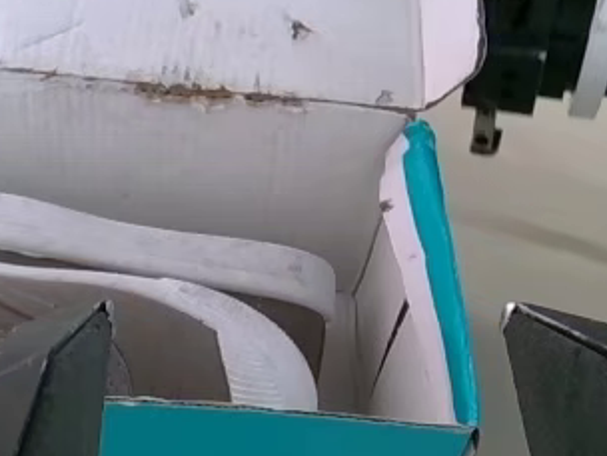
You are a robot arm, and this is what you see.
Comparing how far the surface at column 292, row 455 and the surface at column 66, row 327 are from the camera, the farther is the surface at column 292, row 455.
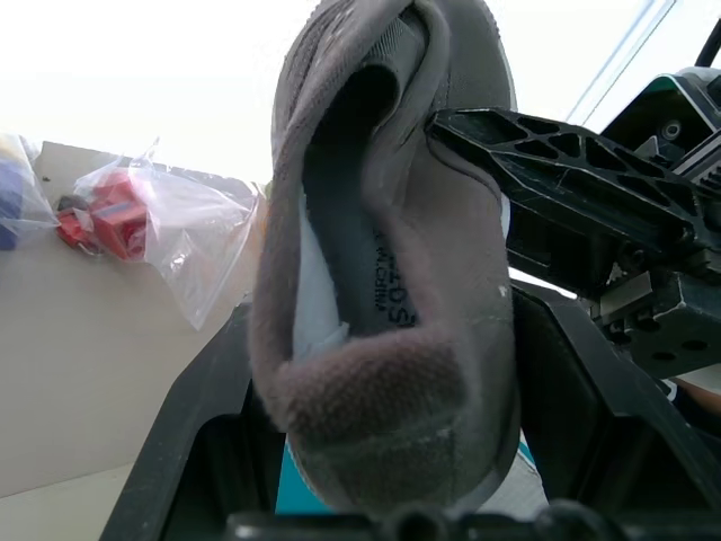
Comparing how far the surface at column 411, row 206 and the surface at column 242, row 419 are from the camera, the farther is the surface at column 411, row 206.
